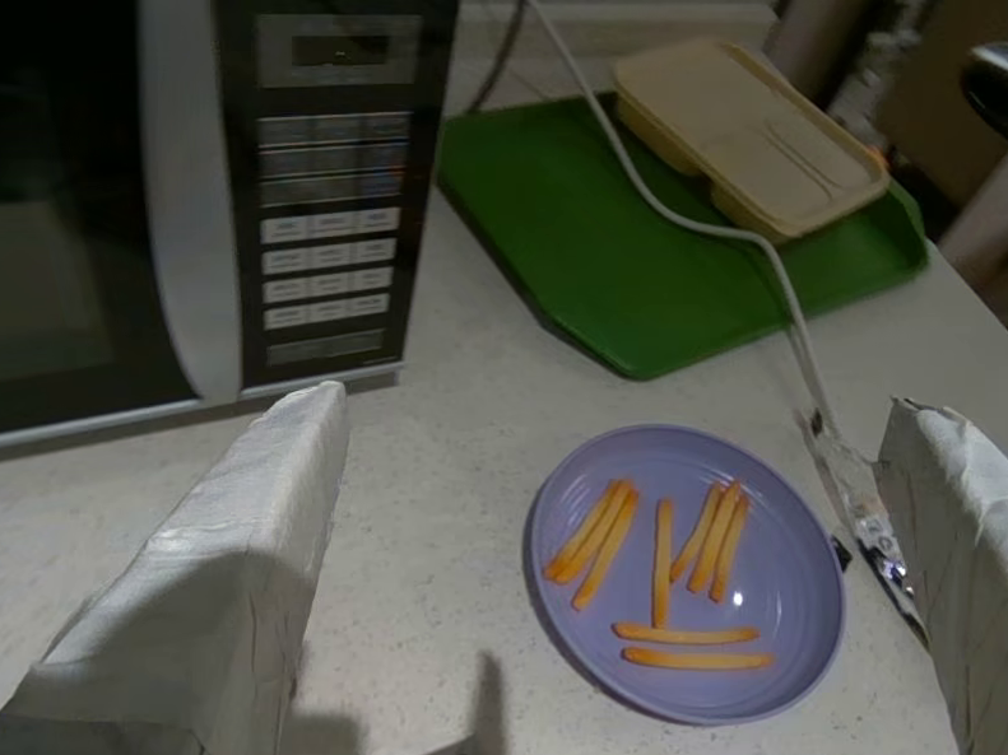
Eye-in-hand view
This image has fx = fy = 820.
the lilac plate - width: 19.1 cm
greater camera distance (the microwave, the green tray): The green tray
